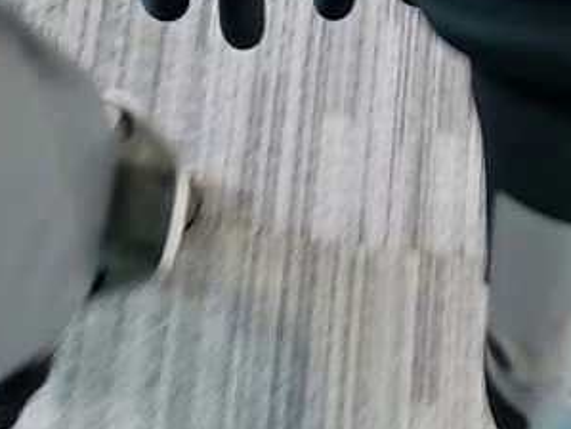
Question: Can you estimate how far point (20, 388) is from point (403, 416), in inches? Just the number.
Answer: 14.9

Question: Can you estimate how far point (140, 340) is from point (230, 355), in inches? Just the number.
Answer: 2.5

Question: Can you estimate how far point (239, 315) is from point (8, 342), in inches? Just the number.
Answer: 12.3

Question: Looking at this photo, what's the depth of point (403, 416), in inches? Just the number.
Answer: 18.0

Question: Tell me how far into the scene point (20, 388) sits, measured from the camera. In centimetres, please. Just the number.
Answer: 12.7

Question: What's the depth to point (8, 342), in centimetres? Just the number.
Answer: 12.0

